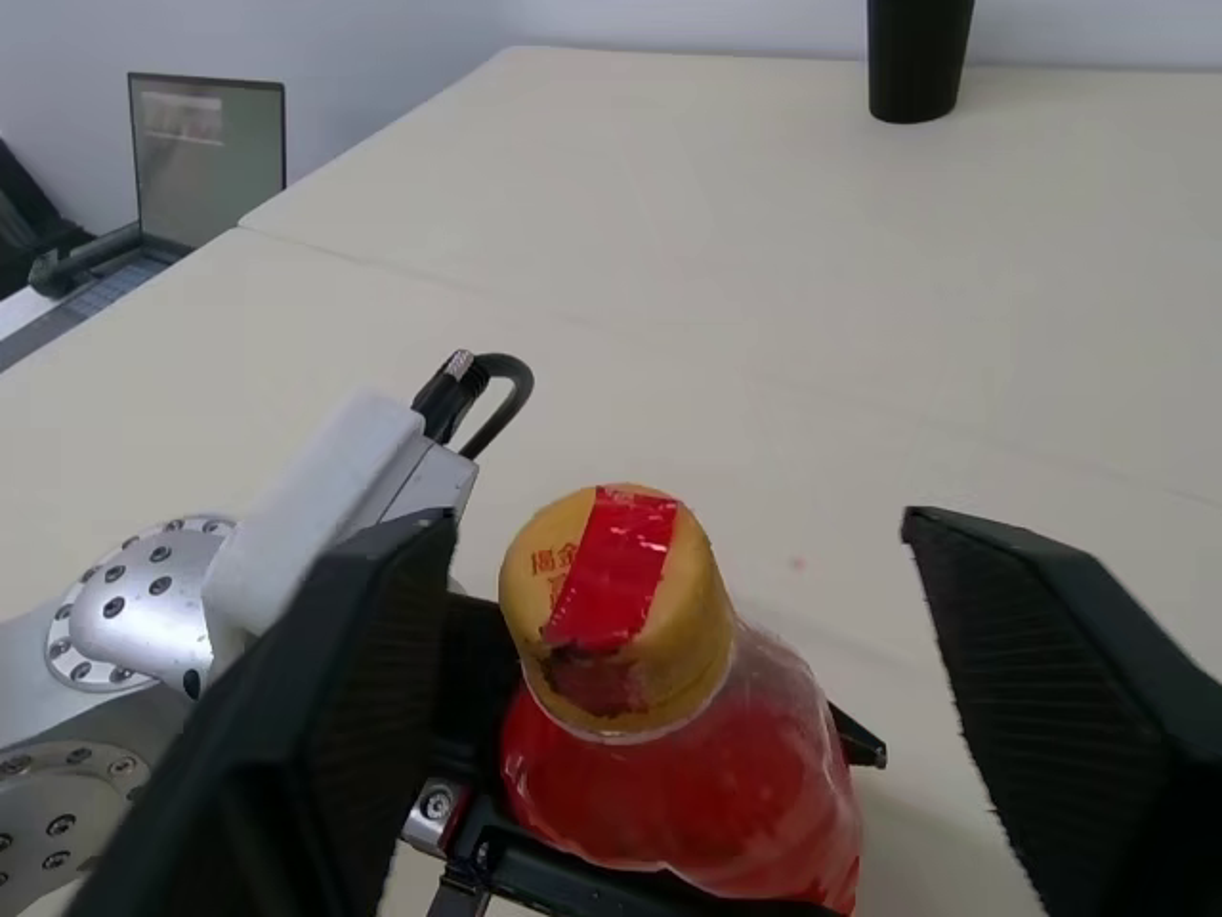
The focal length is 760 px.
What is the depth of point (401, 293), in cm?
52.3
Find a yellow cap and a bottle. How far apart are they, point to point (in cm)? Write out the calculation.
Yellow cap: at (646, 679), depth ≈ 9.4 cm
Bottle: at (669, 740), depth ≈ 11.2 cm
Gap in the image plane ≈ 1.5 cm
Depth gap = 11.2 - 9.4 = 1.8 cm
Straight-line distance = sqrt(gap in the image plane^2 + depth gap^2) = sqrt(1.5^2 + 1.8^2) = 2.3 cm
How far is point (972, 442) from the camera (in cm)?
33.9
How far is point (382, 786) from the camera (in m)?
0.073
